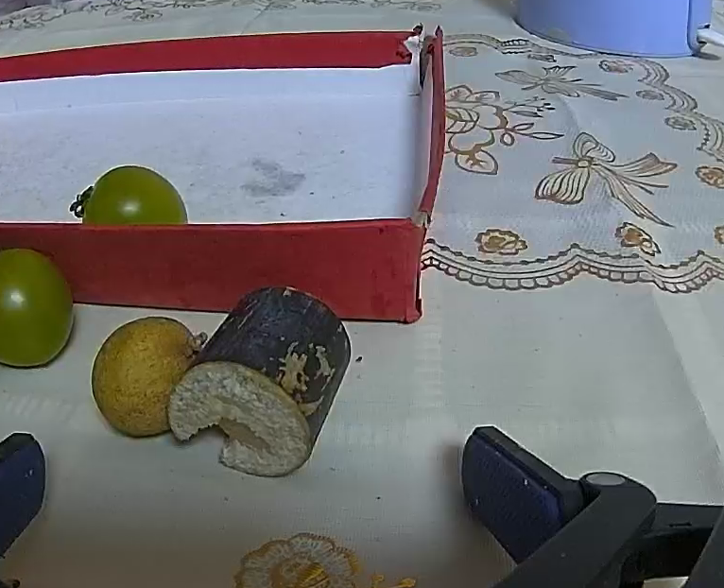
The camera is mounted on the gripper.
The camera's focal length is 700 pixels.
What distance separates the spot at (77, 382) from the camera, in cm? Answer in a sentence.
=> Seen from the camera, the spot at (77, 382) lies at a depth of 19.4cm.
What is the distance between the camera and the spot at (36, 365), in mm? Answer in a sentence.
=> In camera coordinates, the spot at (36, 365) has a depth of 194mm.
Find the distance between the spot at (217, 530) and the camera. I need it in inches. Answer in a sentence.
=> From where the picture was taken, the spot at (217, 530) is about 6.0in away.
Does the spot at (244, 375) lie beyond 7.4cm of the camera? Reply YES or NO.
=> YES.
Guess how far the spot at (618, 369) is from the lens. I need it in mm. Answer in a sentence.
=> The z-distance from the camera to the spot at (618, 369) is 196mm.
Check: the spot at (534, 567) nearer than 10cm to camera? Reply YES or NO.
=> YES.
